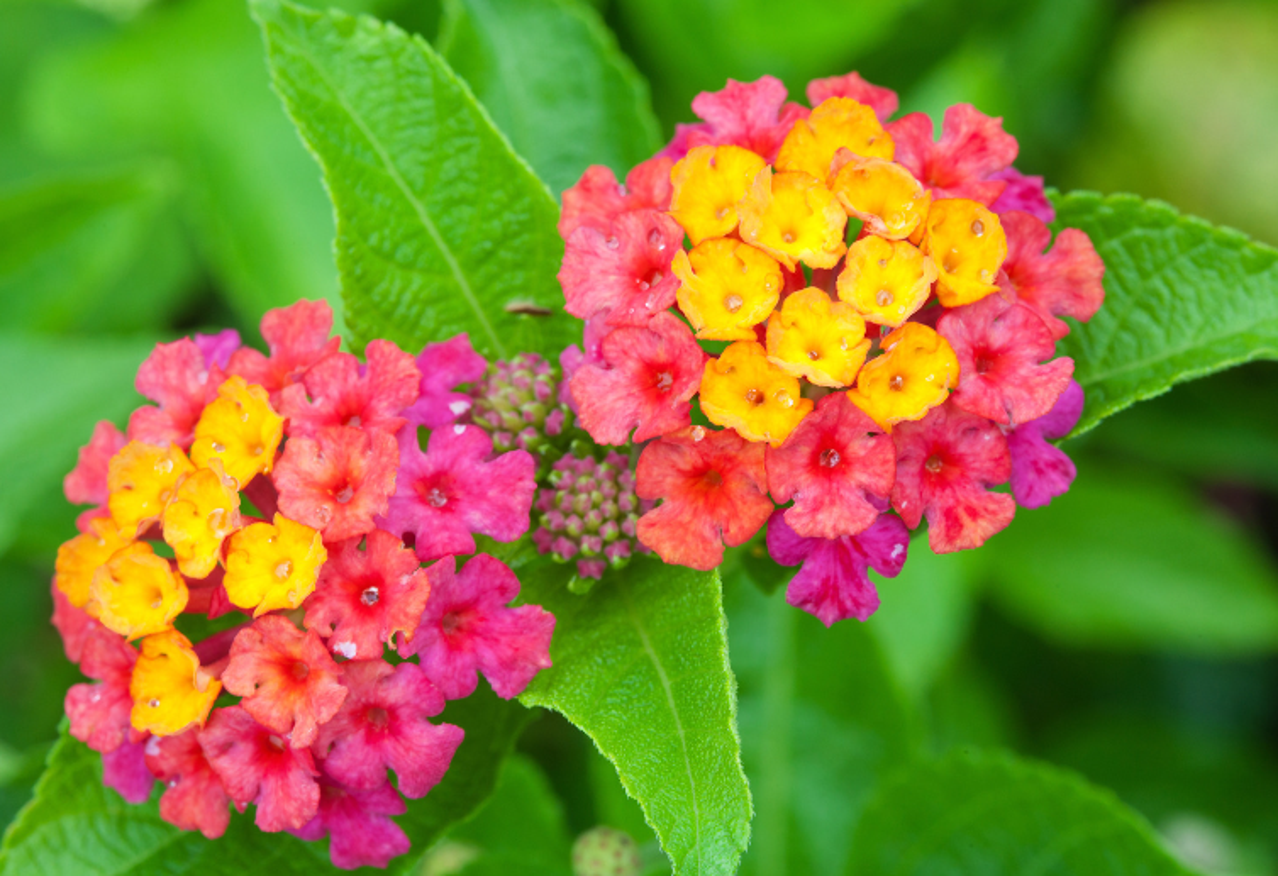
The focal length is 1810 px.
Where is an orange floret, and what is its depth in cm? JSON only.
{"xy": [200, 519], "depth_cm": 11.4}
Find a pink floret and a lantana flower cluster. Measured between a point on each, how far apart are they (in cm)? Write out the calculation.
Pink floret: pixel (458, 492), depth: about 11.7 cm
Lantana flower cluster: pixel (292, 582), depth: about 11.2 cm
Offset across the image: about 1.1 cm
Depth offset = 11.7 - 11.2 = 0.5 cm
Straight-line distance = sqrt(offset across the image^2 + depth offset^2) = sqrt(1.1^2 + 0.5^2) = 1.2 cm
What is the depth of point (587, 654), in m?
0.122
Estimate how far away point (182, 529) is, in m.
0.114
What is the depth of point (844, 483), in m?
0.111
